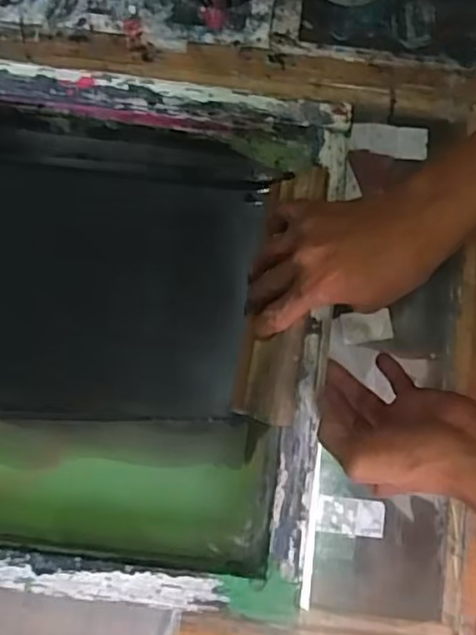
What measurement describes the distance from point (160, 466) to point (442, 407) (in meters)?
0.234

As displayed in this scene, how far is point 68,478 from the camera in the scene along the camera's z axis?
0.527 m

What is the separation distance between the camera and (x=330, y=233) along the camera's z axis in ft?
1.330

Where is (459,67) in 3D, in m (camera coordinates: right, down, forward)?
(0.205, -0.232, 0.541)

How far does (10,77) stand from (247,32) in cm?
20.8

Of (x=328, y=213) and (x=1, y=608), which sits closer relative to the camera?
(x=328, y=213)

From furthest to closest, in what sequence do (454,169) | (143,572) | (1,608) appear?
(1,608), (143,572), (454,169)

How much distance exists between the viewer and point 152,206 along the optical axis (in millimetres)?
544

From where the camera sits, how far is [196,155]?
0.547 m

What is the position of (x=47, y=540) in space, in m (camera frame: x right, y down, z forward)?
(-0.142, 0.166, 0.523)

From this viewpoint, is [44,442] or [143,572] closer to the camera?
[143,572]

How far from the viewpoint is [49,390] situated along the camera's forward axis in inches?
20.80

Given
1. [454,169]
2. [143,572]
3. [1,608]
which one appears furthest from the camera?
[1,608]

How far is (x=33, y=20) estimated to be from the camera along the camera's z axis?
570 millimetres

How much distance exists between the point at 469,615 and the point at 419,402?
0.192 metres

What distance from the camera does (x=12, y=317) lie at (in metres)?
0.539

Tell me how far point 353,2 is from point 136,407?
1.341 feet

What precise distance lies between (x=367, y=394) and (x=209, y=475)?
0.141 metres

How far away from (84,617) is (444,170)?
0.428m

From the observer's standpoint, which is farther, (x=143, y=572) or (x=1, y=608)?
(x=1, y=608)

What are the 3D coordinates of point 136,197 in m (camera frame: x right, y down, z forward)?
(-0.085, -0.107, 0.547)

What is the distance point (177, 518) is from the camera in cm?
52.2

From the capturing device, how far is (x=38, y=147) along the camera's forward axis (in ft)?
1.821
